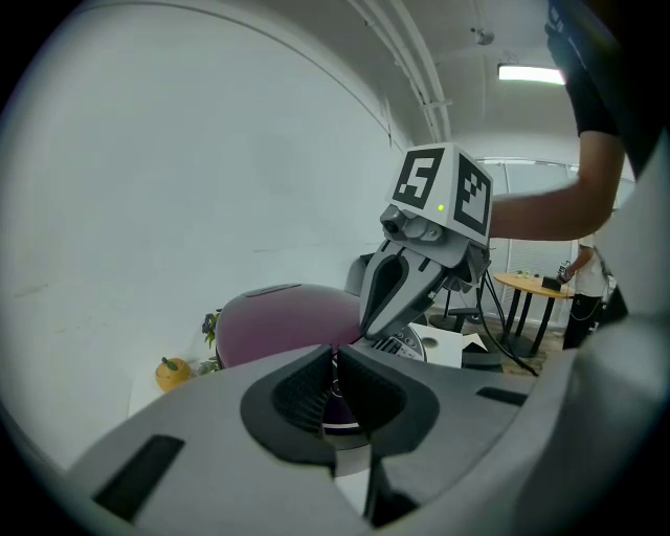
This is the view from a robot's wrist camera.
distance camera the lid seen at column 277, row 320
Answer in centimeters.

Along the camera's viewing axis, the lid seen at column 277, row 320 is 17 cm out.

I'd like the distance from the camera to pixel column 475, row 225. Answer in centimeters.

Seen from the camera, pixel column 475, row 225 lies at a depth of 9 cm.

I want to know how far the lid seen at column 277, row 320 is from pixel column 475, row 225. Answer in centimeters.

A string stretched from the lid seen at column 277, row 320 to pixel column 475, row 225 would measure 21 cm.

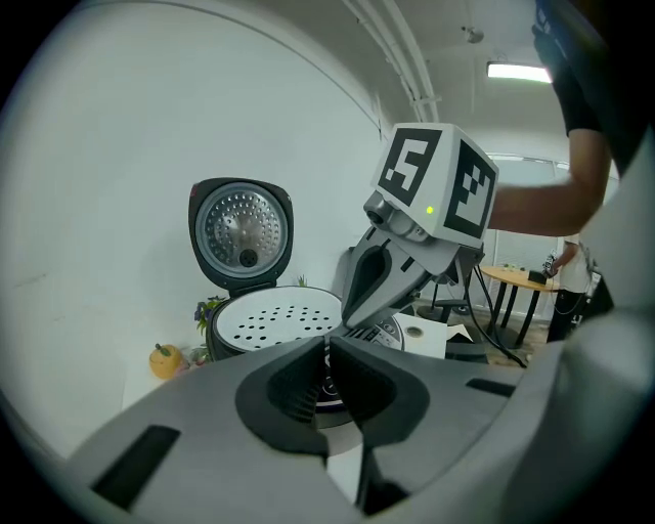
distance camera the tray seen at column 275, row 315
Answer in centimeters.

Along the camera's viewing axis, the tray seen at column 275, row 315 is 33 cm out.

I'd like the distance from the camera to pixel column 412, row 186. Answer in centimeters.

Seen from the camera, pixel column 412, row 186 lies at a depth of 8 cm.

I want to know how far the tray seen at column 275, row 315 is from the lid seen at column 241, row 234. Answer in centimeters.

A string stretched from the tray seen at column 275, row 315 to the lid seen at column 241, row 234 would measure 20 cm.

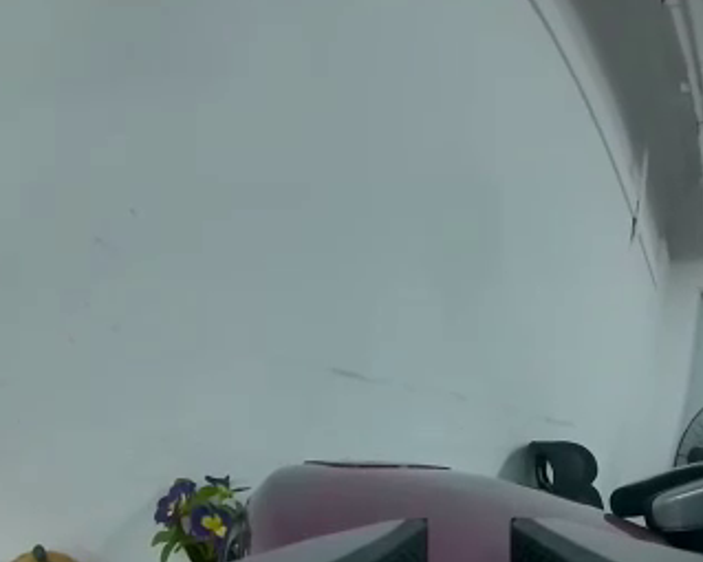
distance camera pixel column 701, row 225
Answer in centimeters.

Along the camera's viewing axis, pixel column 701, row 225 is 180 cm out.

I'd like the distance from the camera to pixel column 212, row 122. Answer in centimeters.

Seen from the camera, pixel column 212, row 122 lies at a depth of 41 cm.

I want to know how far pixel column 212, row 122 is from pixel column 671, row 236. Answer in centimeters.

A string stretched from pixel column 212, row 122 to pixel column 671, row 236 would measure 325 cm.

